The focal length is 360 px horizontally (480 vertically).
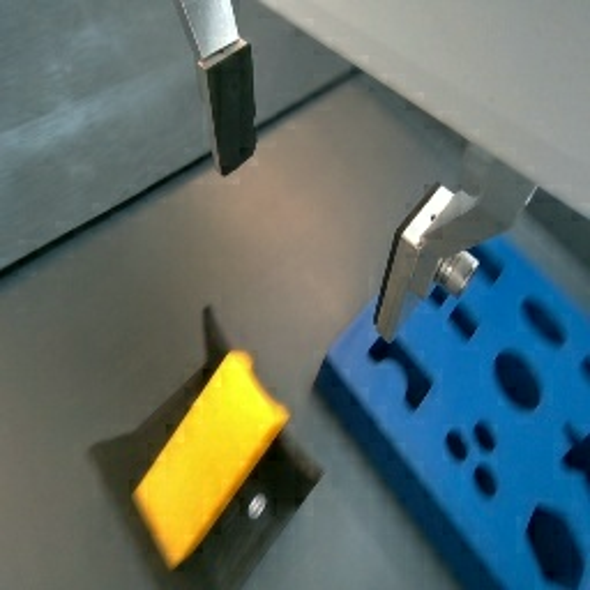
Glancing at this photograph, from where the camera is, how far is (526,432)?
28.9 centimetres

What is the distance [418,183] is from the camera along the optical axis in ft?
1.55

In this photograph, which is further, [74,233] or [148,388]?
[74,233]

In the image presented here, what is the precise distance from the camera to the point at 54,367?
301mm

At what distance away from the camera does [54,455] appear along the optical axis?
0.897 feet

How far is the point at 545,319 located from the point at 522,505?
0.16 metres

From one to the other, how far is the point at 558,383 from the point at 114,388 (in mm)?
385

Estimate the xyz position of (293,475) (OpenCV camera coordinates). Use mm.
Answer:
(4, 95, 252)

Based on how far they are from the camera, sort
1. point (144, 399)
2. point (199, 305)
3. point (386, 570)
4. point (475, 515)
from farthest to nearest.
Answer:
1. point (199, 305)
2. point (144, 399)
3. point (386, 570)
4. point (475, 515)

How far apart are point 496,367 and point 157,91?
1.331 ft

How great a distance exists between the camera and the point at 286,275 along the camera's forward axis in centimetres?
37.8

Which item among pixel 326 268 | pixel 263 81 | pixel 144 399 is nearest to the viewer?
pixel 144 399

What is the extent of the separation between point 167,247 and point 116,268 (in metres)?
0.05

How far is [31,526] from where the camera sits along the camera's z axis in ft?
0.83

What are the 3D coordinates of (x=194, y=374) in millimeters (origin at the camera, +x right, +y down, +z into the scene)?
(-81, 52, 311)

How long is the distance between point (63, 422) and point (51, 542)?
0.07 metres

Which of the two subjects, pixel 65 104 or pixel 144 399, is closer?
pixel 144 399

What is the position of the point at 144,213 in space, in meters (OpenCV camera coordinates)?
(-0.154, -0.066, 0.382)

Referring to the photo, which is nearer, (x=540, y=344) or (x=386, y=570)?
(x=386, y=570)

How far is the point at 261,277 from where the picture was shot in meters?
0.37

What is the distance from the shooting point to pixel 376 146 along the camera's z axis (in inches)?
19.34

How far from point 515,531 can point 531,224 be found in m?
0.33

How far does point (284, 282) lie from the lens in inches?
14.72
